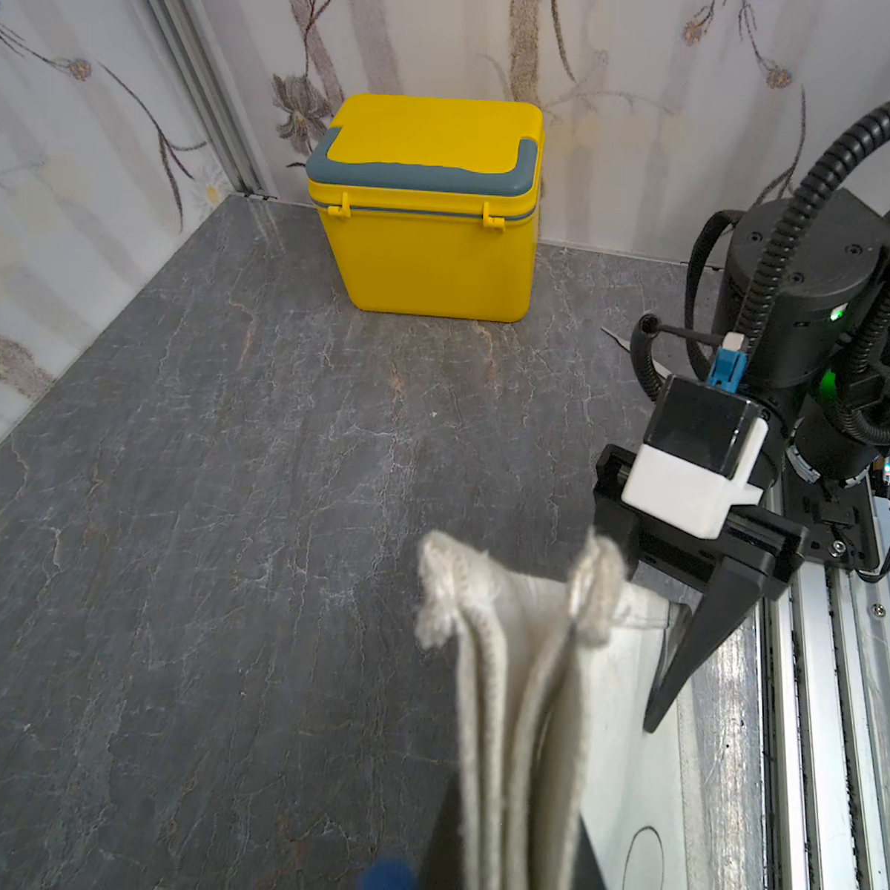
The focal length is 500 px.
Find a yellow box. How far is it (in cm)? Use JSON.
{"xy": [425, 171], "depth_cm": 41.6}
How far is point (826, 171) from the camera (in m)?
0.156
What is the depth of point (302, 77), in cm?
57.5
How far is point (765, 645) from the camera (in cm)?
37.4
